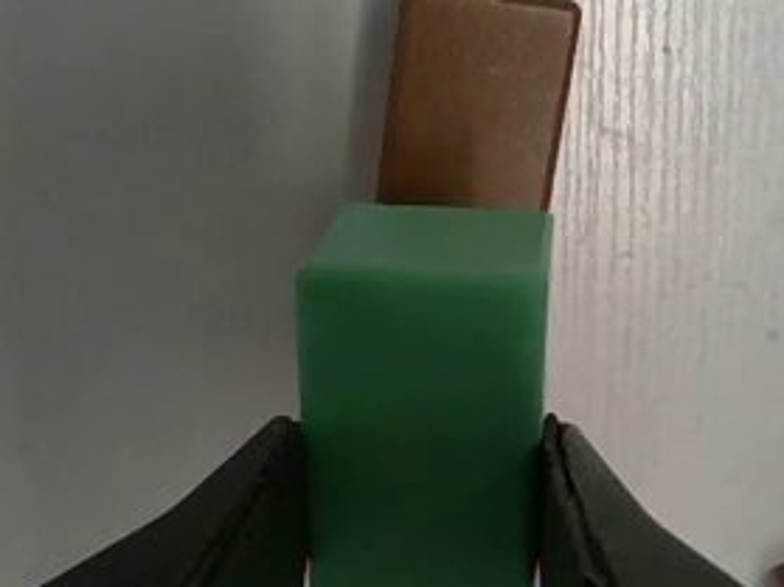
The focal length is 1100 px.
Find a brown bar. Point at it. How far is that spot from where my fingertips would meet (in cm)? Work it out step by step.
Where the fingertips would meet: at (426, 442), depth ≈ 14.9 cm
Brown bar: at (479, 94), depth ≈ 18.2 cm
Forward = object depth - fingertip depth = 18.2 - 14.9 = 3.3 cm
Right of the fingertips ≈ 0.7 cm
Down from the fingertips ≈ -5.4 cm
Distance = √(forward² + right² + down²) = √(3.3² + 0.7² + (-5.4)²) = 6.4 cm
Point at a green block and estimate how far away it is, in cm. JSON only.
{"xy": [422, 431], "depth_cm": 13.5}
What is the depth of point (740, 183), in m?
0.221
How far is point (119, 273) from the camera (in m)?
0.218
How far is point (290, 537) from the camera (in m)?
0.116
